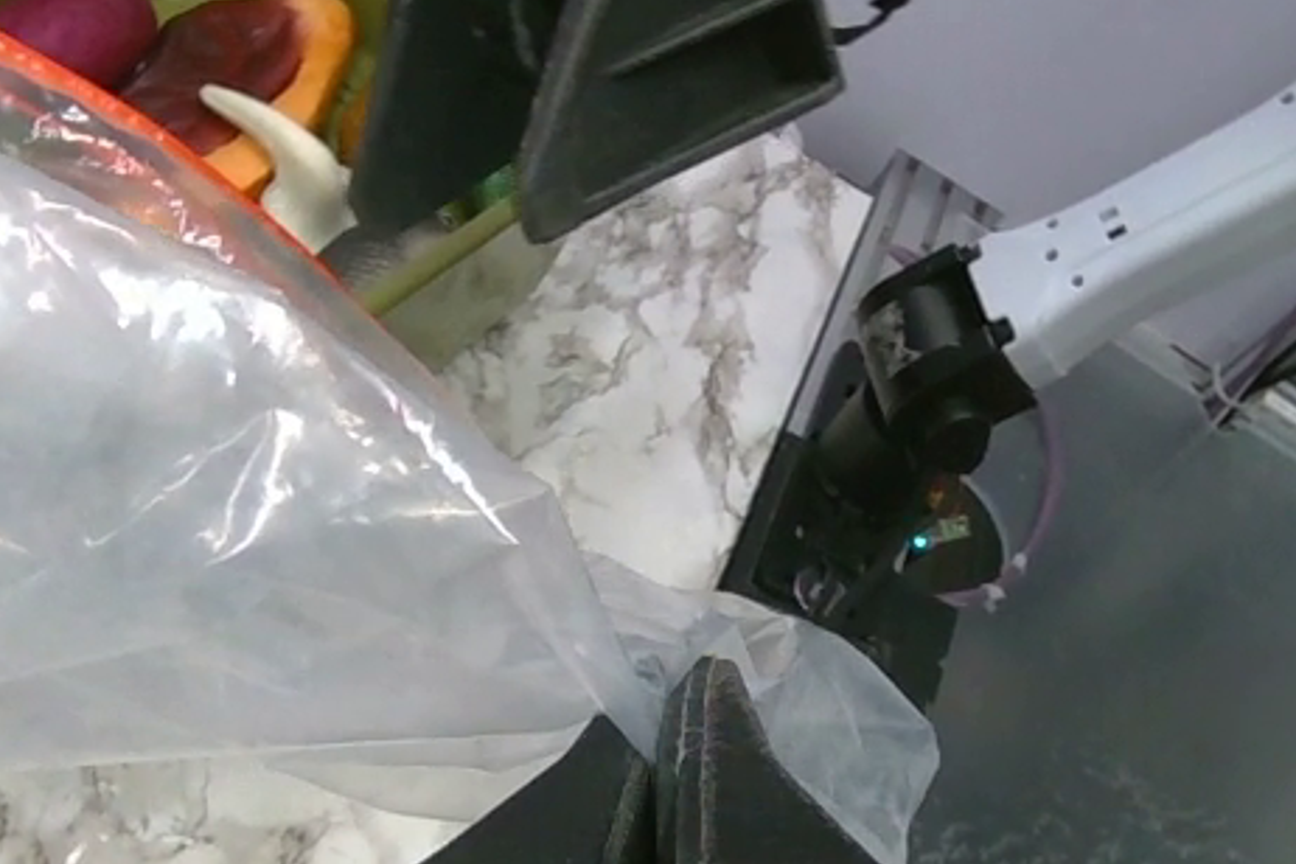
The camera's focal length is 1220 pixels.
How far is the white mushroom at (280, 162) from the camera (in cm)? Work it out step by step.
Physical size ≈ 8.9 cm
Edge pixels: (204, 86), (347, 229)
Size in pixels = sqrt((347 - 204)^2 + (229 - 86)^2) = 202 px
Distance from the camera = focal length * physical size / size in pixels = 1220 * 8.9 / 202 = 53.8 cm
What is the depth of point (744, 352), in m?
0.705
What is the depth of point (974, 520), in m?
0.708
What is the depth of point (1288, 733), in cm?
74.3
